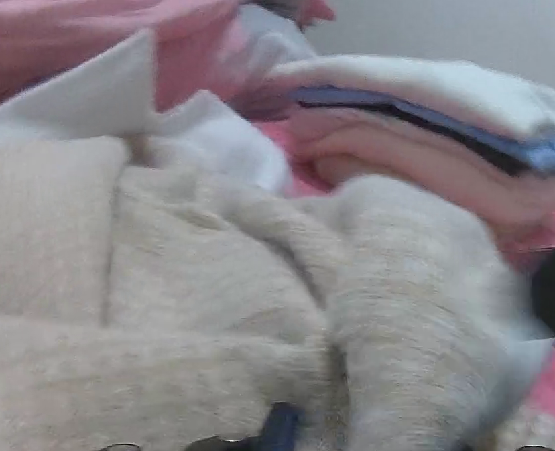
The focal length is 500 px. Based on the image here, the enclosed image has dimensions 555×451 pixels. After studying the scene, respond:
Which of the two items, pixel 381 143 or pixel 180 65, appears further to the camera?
pixel 180 65

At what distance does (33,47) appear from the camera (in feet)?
1.297

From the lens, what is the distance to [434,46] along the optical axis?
56.41 inches

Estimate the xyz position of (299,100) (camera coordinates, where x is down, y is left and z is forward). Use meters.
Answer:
(-0.128, -0.021, 0.503)

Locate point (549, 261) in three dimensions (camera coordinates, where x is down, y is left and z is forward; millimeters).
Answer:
(8, -76, 126)

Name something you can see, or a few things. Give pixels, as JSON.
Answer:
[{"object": "beige knit garment", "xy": [72, 287]}]

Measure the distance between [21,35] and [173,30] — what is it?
208mm

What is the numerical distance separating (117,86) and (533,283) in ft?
1.334

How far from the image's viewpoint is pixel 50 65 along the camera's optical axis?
42.4 cm

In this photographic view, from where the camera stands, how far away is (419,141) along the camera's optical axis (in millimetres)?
418

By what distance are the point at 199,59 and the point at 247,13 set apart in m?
0.167

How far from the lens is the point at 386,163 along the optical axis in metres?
0.451

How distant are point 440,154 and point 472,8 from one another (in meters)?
1.155

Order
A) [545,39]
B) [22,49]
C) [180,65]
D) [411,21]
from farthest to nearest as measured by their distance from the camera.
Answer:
[411,21] → [545,39] → [180,65] → [22,49]

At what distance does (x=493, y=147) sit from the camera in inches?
15.00

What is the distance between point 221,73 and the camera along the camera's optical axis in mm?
658

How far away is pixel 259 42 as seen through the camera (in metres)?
0.704

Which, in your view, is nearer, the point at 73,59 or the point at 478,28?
the point at 73,59
